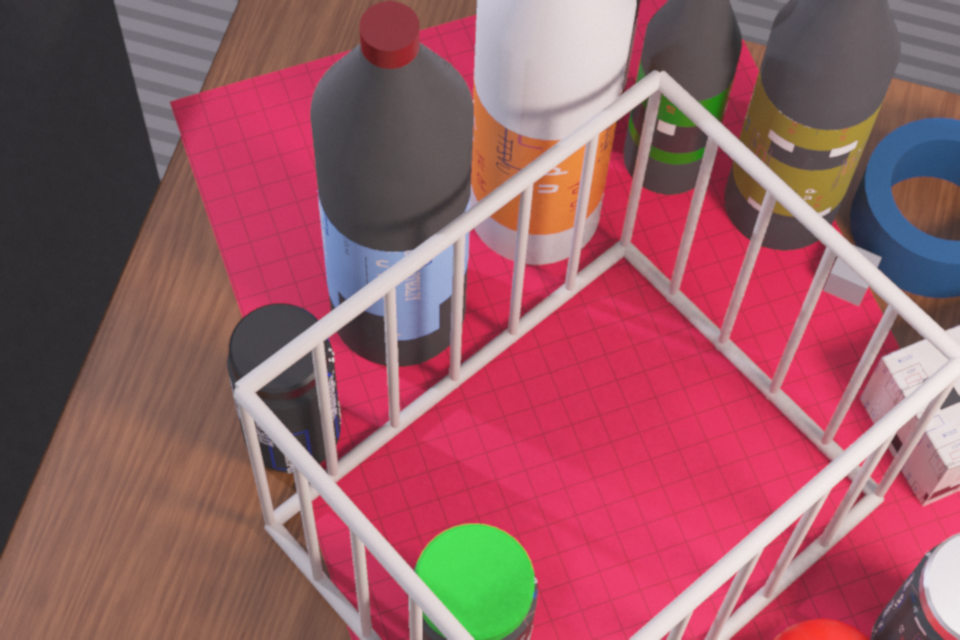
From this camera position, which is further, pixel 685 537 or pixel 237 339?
pixel 685 537

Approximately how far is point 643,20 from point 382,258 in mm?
354

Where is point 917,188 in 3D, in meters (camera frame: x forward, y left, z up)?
(1.238, -0.296, 0.089)

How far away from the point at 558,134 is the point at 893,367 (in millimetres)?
250

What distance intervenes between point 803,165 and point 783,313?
11.8 cm

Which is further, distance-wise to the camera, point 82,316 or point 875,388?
point 82,316

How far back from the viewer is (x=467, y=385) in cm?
116.3

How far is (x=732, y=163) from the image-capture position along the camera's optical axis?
1.200m

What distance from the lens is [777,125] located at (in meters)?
1.095

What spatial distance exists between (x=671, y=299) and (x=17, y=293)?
567 millimetres

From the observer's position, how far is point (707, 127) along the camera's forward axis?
100.8cm

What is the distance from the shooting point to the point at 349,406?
115.5 centimetres

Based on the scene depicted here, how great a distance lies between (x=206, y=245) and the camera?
1204 millimetres

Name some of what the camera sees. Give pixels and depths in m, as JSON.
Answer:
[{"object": "bottle", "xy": [392, 179], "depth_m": 0.958}]

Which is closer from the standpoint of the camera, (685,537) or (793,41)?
(793,41)

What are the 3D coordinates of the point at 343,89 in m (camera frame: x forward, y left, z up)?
(0.944, 0.071, 0.119)

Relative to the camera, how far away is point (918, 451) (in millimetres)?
1110

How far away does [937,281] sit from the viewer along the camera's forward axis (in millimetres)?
1181
